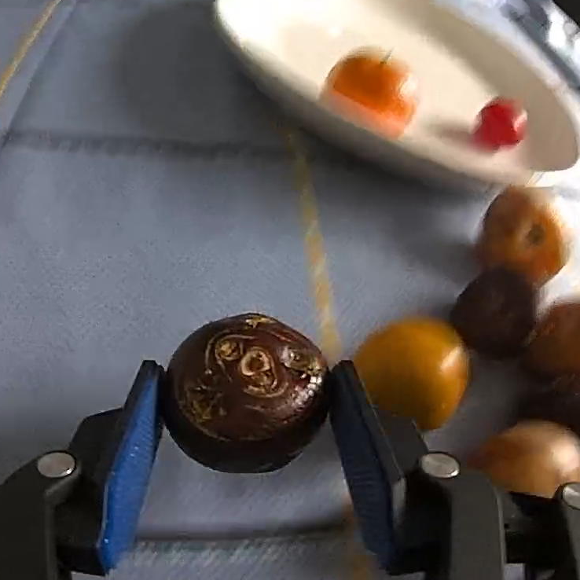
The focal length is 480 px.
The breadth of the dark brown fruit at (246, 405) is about 3.6 cm.
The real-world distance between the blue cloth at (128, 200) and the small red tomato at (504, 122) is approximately 21.5 cm.
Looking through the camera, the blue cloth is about 19.4 cm away.
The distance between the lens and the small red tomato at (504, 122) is 24.8 cm.
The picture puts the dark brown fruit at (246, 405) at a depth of 10.3 cm.
